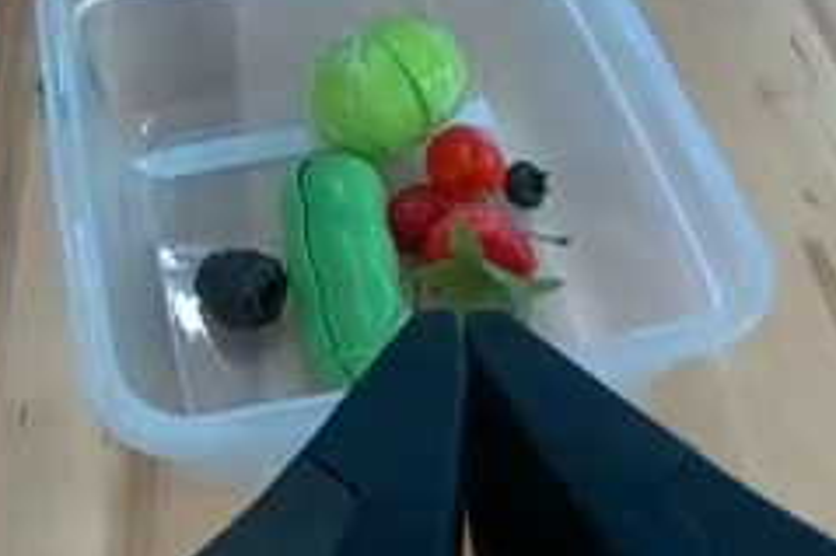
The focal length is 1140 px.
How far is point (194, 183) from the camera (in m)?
0.367
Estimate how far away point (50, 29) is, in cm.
31.8
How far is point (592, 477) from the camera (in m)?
0.072
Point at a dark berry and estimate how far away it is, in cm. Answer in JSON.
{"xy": [239, 288], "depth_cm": 32.4}
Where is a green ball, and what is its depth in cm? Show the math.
Pixel: (390, 85)
Edges: (320, 138), (454, 37)
Apparent size = √((454 − 320)² + (138 − 37)²) = 168 px
True size ≈ 5.4 cm
Depth = focal length × true size ÷ apparent size = 1140 × 5.4 ÷ 168 = 36.6 cm
